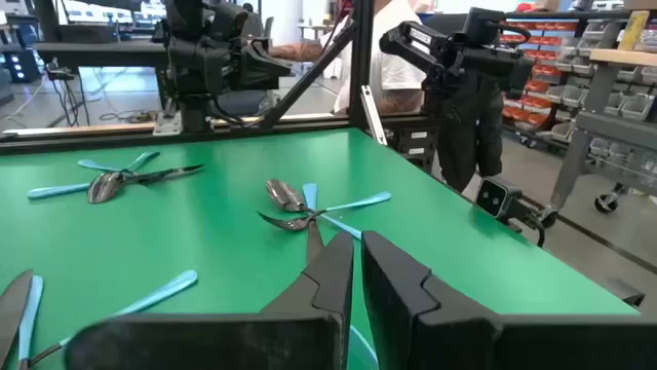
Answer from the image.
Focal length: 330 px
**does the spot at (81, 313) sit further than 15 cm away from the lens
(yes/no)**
Yes

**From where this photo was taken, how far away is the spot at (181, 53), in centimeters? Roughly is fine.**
54 cm

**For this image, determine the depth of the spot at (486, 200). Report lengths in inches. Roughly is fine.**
18 in

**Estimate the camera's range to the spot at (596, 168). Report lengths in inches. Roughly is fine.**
62 in

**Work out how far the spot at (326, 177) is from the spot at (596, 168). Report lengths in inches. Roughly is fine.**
66 in

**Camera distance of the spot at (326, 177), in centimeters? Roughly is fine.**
53 cm

